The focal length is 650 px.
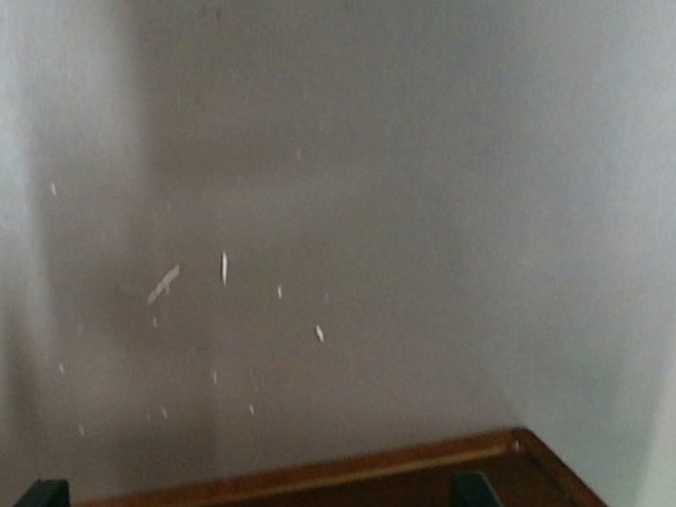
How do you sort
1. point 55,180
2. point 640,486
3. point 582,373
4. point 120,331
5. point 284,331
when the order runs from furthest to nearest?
point 640,486 → point 582,373 → point 284,331 → point 120,331 → point 55,180

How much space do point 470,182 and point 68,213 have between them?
0.492ft

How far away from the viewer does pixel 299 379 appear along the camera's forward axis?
262 mm

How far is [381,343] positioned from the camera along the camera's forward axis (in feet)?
0.881

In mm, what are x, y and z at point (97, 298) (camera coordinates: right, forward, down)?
(-86, 225, 16)

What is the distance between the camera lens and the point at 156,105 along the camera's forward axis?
21.0 centimetres

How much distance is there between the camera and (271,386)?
259 mm

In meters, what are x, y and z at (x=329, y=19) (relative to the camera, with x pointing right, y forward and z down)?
(-0.003, 0.219, -0.079)

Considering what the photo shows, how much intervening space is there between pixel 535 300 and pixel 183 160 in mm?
162

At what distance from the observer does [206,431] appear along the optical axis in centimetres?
25.6

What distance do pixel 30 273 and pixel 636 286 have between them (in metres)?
0.256

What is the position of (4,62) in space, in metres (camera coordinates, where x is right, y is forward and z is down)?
(-0.103, 0.191, -0.059)

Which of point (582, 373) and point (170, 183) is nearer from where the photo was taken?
point (170, 183)

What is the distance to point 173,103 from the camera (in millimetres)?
212

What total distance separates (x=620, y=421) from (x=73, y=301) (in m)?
0.263

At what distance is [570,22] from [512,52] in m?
0.026

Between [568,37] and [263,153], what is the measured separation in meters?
0.125

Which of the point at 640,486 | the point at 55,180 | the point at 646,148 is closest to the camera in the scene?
the point at 55,180

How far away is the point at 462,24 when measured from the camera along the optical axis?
234mm

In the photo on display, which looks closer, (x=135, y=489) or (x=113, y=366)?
(x=113, y=366)

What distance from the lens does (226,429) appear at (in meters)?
0.259

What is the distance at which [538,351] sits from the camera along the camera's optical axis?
0.295 m

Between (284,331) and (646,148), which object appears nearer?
(284,331)
